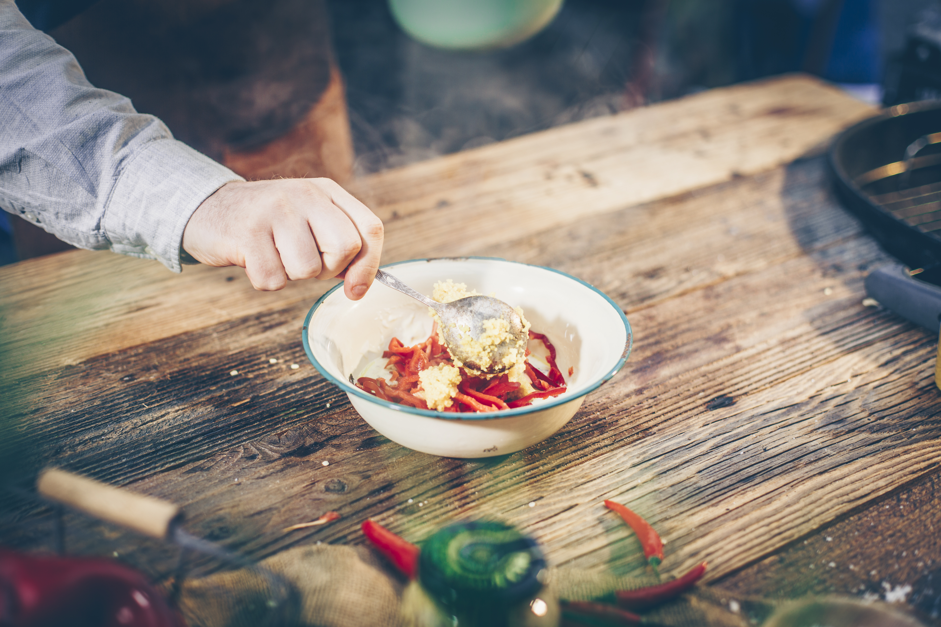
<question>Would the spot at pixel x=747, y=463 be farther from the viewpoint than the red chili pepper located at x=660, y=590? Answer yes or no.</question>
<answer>yes</answer>
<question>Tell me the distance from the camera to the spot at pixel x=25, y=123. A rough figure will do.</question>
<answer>39 centimeters</answer>
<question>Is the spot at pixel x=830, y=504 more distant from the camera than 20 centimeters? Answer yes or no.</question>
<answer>yes</answer>
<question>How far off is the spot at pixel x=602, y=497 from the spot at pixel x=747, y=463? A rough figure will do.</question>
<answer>9 centimeters</answer>
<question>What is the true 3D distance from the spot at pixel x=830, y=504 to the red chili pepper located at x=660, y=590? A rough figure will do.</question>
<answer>11 centimeters</answer>
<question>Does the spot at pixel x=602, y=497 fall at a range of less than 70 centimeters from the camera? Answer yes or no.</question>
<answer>yes</answer>
